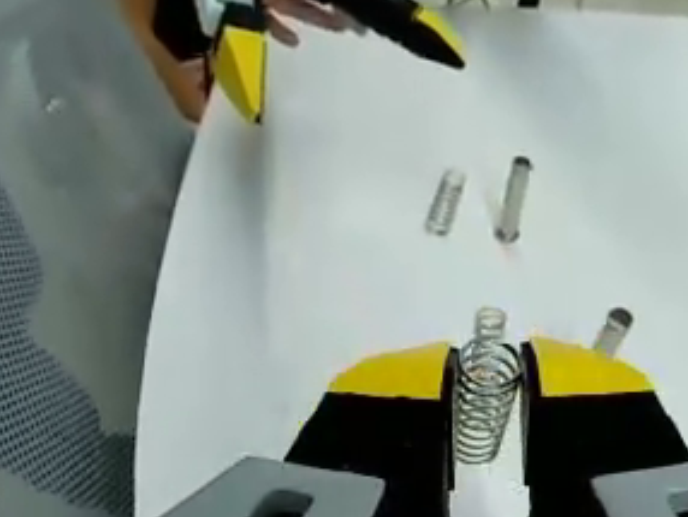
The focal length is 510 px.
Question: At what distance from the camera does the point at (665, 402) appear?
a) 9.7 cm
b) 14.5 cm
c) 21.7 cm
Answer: c

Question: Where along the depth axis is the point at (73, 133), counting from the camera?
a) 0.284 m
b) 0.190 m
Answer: a

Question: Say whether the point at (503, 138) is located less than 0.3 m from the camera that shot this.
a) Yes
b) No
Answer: b

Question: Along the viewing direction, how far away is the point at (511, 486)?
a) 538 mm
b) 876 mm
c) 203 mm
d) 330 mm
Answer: c

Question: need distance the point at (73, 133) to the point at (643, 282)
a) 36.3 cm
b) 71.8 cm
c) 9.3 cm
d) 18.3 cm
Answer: a

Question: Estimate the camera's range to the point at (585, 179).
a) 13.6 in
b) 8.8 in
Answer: a

